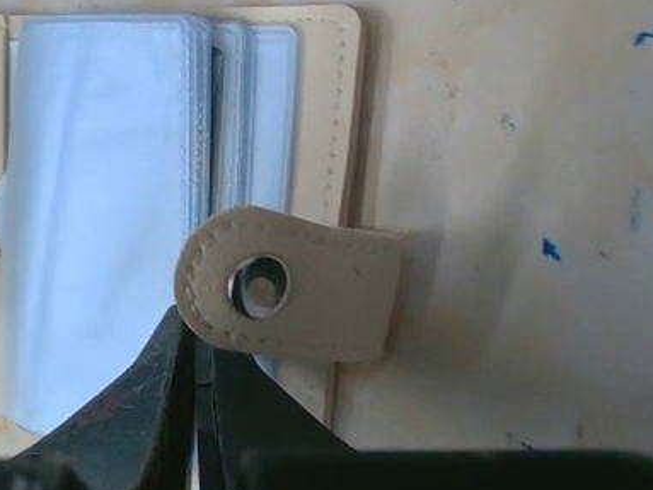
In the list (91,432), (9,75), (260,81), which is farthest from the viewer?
(9,75)

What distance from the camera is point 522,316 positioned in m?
0.130

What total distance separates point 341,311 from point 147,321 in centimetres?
5.3

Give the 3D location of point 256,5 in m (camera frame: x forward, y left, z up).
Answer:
(0.149, 0.015, 0.049)

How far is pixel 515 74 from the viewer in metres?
0.127

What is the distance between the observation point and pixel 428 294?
13.7 centimetres

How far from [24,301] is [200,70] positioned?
0.254 ft

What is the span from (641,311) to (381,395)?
0.048 m

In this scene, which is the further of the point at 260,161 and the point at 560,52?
the point at 260,161

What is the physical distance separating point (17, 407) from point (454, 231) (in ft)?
0.399

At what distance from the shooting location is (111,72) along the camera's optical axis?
15.6cm

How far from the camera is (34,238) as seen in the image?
0.174m

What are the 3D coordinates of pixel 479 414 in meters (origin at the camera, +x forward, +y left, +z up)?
(0.135, -0.026, -0.029)

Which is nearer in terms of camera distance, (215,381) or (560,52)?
(215,381)

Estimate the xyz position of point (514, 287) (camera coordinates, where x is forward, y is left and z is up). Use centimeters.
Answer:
(13.0, -3.1, -0.7)

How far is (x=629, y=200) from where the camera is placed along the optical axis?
121mm

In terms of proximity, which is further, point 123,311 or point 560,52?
point 123,311

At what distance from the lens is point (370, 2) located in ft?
0.451

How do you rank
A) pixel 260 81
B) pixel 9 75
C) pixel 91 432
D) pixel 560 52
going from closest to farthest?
pixel 91 432 → pixel 560 52 → pixel 260 81 → pixel 9 75

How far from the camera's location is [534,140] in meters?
0.126

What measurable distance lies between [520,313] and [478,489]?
0.321 feet

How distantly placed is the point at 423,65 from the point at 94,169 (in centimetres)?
7.7

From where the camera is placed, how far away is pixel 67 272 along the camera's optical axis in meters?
0.170
